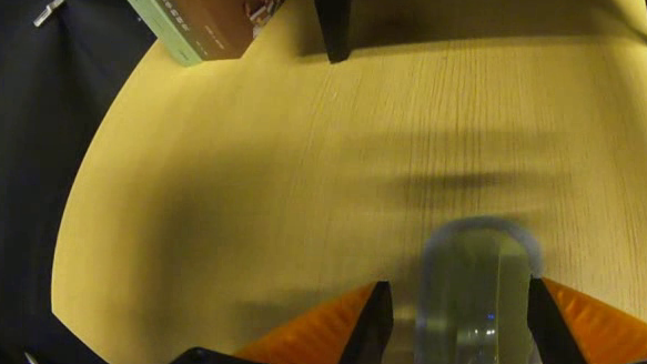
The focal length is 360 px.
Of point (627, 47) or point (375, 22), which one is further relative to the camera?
point (375, 22)

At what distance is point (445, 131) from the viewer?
0.824ft

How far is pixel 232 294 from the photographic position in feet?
0.871

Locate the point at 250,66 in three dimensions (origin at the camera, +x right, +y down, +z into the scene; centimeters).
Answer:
(-9.4, -14.8, 40.5)

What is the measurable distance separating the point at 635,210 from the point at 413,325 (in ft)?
0.528

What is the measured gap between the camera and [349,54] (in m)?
0.340

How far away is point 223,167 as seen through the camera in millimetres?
335

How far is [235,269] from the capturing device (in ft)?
0.902

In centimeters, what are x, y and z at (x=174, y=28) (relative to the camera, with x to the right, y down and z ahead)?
(-21.4, -20.9, 41.1)

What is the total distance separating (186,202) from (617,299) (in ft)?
1.148

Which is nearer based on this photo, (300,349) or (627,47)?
(300,349)

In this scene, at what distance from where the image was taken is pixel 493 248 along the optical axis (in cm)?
19.7

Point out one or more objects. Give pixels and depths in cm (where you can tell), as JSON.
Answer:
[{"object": "small clear glass cup", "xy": [476, 306]}, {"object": "wooden table", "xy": [460, 101], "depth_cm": 25.9}]

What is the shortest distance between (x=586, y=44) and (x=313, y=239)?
292 millimetres

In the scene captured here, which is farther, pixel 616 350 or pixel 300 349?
pixel 300 349

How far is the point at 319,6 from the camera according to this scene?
30.1 centimetres

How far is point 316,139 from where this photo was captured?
0.300 m

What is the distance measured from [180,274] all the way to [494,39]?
0.371 meters
